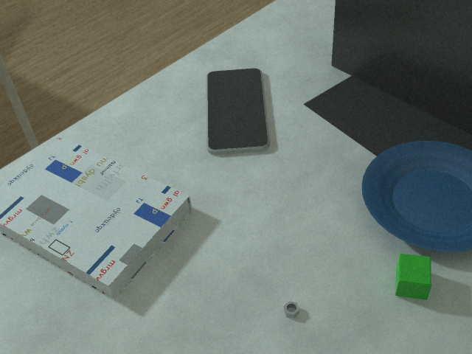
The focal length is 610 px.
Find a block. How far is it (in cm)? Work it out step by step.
Position in the image: (413, 276)
Edges: (411, 297), (416, 255)
Apparent size = sqrt((416 - 411)^2 + (297 - 255)^2) = 42 px
Actual size ≈ 3.8 cm
Distance = focal length * actual size / apparent size = 610 * 3.8 / 42 = 55.2 cm
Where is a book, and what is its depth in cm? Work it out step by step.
Position in the image: (89, 214)
Edges: (56, 265), (117, 162)
Apparent size = sqrt((117 - 56)^2 + (265 - 162)^2) = 120 px
Actual size ≈ 13.0 cm
Distance = focal length * actual size / apparent size = 610 * 13.0 / 120 = 66.1 cm
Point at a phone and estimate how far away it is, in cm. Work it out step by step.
Position in the image: (236, 112)
Edges: (206, 113), (266, 109)
Apparent size = sqrt((266 - 206)^2 + (113 - 109)^2) = 60 px
Actual size ≈ 7.3 cm
Distance = focal length * actual size / apparent size = 610 * 7.3 / 60 = 74.2 cm
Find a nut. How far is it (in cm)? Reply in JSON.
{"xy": [291, 305], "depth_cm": 55.6}
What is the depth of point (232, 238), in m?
0.62
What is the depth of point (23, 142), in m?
2.06
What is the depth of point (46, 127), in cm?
210.8
